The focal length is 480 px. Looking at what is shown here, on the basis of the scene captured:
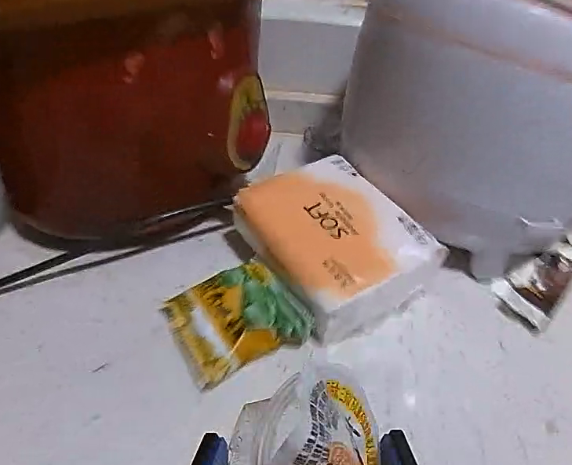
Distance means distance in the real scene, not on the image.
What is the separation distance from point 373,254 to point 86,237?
19.1 centimetres

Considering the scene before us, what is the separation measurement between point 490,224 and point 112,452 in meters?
0.258

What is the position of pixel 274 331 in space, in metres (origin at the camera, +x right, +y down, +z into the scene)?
(-0.006, 0.053, 0.257)

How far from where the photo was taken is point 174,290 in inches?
11.77

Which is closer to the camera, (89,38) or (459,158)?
(89,38)

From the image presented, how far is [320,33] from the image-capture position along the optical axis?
444 millimetres

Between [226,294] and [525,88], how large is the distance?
208mm

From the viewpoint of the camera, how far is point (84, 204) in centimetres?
29.3

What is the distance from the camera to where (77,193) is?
288 mm

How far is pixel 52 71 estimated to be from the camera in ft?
0.777

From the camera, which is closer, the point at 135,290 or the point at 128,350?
the point at 128,350

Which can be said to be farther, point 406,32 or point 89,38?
point 406,32

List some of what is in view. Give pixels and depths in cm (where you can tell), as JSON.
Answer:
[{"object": "white rice cooker", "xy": [491, 96], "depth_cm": 25.1}, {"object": "brown wrapper", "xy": [538, 288], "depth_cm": 32.1}, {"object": "black cord", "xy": [67, 269]}, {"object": "yellow-green snack wrapper", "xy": [236, 324], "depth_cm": 25.7}, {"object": "white counter", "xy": [52, 402], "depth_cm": 22.5}, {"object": "orange tissue pack", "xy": [334, 241], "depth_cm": 28.1}]

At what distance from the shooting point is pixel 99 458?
20.2 centimetres

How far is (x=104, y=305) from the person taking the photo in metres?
0.285

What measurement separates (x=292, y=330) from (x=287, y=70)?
0.977 feet

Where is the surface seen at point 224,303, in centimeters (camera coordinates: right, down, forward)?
(-3.4, 3.9, 26.7)

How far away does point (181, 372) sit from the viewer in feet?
0.814
